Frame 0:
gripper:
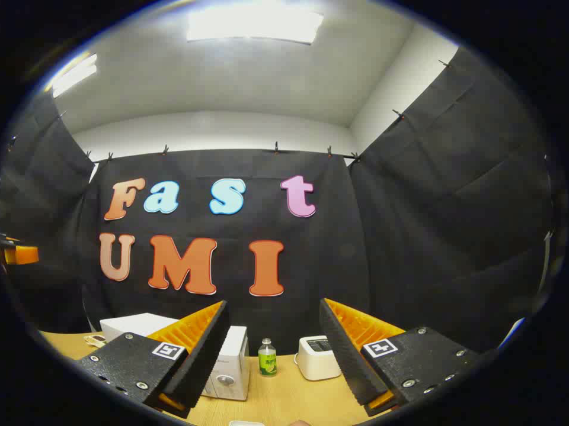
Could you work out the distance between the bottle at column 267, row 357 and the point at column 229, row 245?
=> 58.1cm.
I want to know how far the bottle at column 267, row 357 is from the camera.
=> 44.4cm.
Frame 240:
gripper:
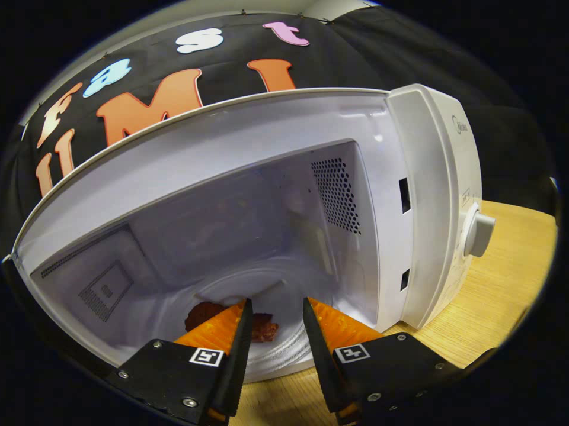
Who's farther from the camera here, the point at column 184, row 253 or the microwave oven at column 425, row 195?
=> The point at column 184, row 253.
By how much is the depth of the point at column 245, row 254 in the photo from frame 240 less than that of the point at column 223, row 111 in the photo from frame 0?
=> 155.6cm.
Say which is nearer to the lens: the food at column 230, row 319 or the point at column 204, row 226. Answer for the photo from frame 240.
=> The food at column 230, row 319.
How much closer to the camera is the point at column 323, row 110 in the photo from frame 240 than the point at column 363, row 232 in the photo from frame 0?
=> 92.7cm.
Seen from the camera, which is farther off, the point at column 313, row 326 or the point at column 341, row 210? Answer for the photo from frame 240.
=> The point at column 341, row 210.
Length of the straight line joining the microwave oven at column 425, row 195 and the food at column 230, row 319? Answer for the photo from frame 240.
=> 15.3cm.
